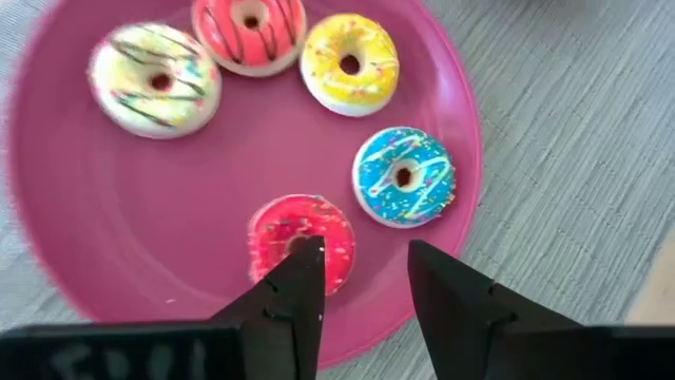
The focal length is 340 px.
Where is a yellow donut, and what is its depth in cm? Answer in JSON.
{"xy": [348, 35], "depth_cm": 17.8}
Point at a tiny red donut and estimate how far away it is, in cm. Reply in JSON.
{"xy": [296, 216], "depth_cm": 17.2}
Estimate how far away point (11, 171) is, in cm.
13.8
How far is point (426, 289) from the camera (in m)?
0.089
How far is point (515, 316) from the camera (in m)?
0.061
